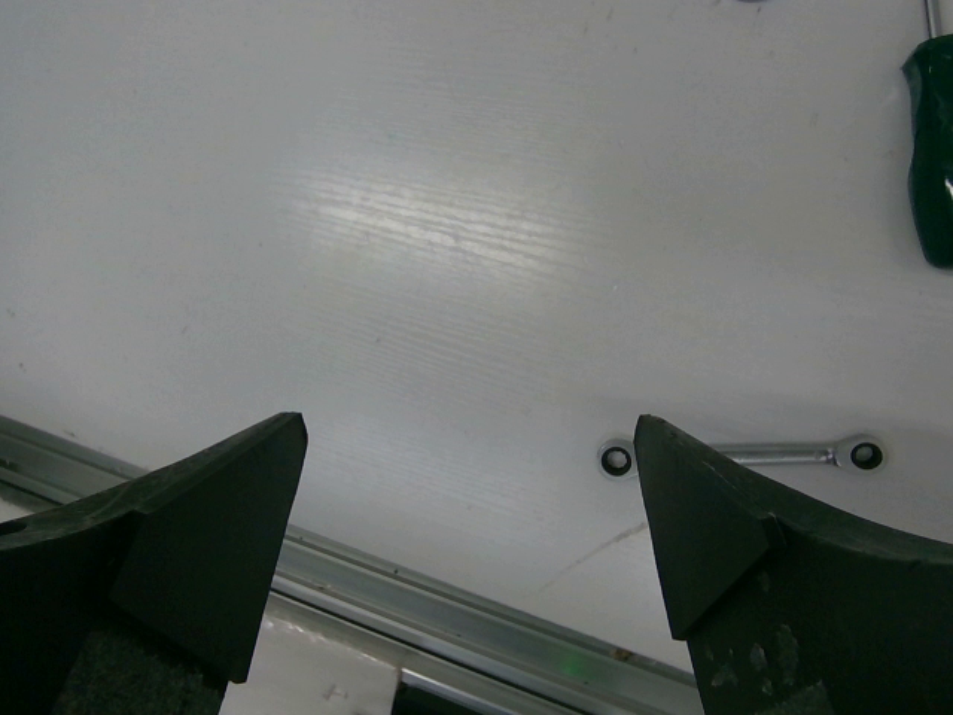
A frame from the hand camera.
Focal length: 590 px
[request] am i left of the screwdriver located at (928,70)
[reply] Yes
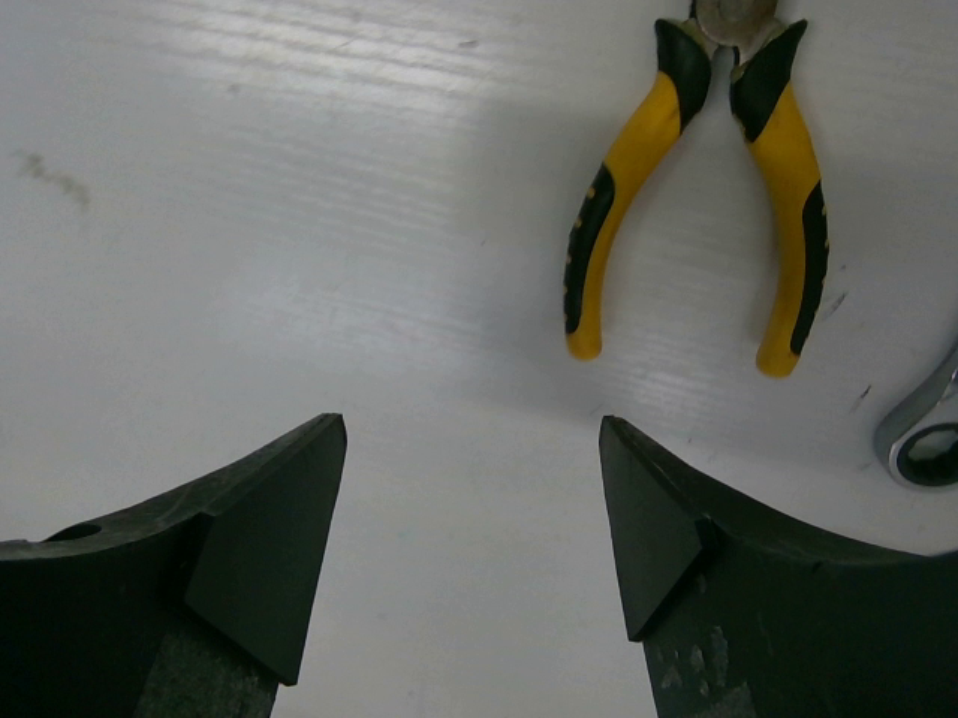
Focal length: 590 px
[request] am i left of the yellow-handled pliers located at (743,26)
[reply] Yes
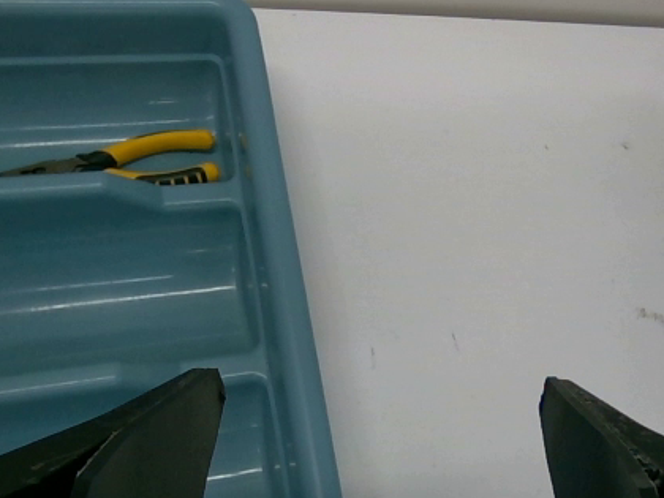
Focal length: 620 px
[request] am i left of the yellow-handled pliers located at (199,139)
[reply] No
